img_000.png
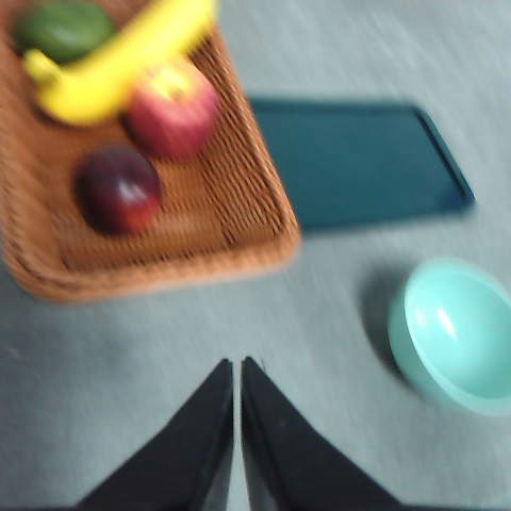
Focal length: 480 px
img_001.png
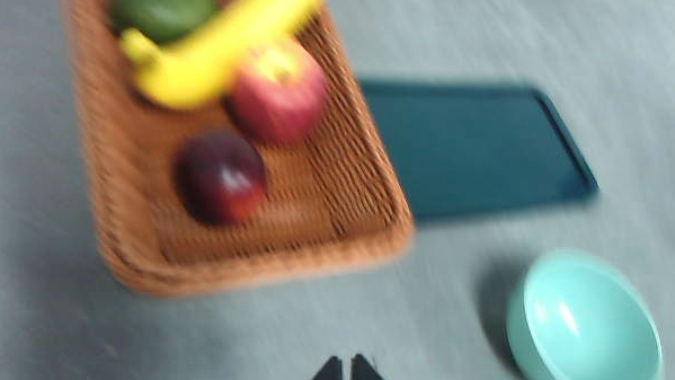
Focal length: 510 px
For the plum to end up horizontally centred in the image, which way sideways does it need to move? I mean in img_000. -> Right.
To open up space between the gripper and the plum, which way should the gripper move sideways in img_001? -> Right.
